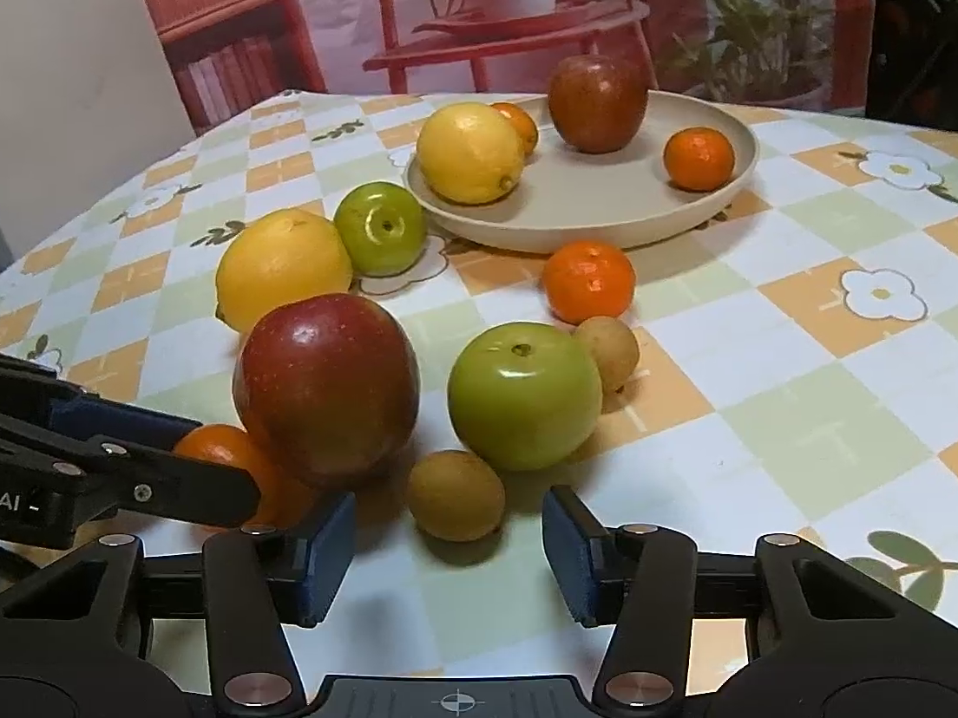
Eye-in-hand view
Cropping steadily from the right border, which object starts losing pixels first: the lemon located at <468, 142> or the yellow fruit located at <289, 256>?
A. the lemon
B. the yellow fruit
A
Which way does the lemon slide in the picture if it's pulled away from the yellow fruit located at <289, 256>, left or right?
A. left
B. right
B
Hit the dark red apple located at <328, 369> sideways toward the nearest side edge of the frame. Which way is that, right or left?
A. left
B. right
A
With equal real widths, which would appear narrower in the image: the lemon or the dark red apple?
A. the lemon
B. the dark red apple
A
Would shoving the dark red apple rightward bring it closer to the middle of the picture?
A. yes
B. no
A
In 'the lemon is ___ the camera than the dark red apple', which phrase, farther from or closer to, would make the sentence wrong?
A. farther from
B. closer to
B
